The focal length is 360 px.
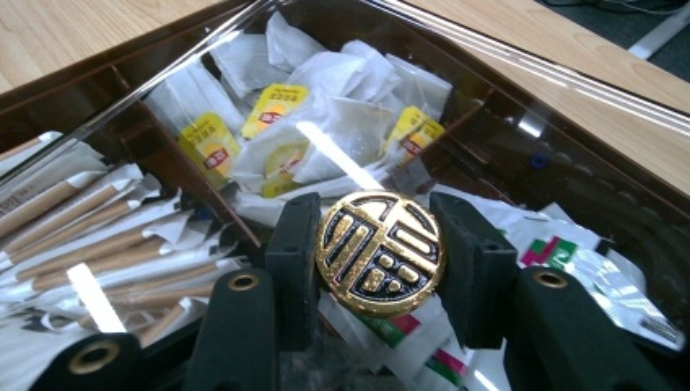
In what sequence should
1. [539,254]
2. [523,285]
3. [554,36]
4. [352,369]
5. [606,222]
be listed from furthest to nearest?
[554,36]
[606,222]
[539,254]
[352,369]
[523,285]

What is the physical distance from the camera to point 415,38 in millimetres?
180

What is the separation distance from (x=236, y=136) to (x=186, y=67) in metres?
0.044

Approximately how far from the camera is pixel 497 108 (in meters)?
0.165

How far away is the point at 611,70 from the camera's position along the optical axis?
0.262 meters

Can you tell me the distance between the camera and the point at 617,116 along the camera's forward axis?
0.239m

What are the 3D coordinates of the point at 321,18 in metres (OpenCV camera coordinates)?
(-0.013, -0.104, 0.208)

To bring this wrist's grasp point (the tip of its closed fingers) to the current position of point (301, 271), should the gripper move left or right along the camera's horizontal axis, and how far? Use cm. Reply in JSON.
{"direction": "left", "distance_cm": 1.7}

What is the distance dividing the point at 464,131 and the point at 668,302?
0.108 metres

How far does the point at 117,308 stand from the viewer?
0.367 feet

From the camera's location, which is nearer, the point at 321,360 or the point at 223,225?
the point at 321,360

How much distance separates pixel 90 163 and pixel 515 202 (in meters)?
0.205

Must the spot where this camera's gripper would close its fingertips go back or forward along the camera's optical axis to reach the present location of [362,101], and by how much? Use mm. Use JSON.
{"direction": "forward", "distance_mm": 44}

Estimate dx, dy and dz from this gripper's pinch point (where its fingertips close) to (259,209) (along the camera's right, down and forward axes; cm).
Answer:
(-4.1, -0.1, 2.3)

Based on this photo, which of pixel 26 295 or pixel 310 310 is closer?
pixel 310 310

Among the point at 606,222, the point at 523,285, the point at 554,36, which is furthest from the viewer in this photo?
the point at 554,36

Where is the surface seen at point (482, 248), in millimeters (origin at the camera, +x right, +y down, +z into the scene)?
(28, 11, 71)

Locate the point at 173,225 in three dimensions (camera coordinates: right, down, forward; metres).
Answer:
(-0.068, 0.012, 0.141)

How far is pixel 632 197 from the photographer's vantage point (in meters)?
0.142

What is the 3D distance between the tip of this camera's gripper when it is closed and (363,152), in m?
0.057

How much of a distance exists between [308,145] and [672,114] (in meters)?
0.259

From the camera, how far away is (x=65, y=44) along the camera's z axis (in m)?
0.250

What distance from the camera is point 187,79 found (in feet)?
0.563

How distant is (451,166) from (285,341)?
152mm

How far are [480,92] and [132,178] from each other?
0.539ft

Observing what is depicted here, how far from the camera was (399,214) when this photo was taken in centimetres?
9.1

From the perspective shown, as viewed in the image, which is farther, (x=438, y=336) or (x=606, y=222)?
(x=606, y=222)
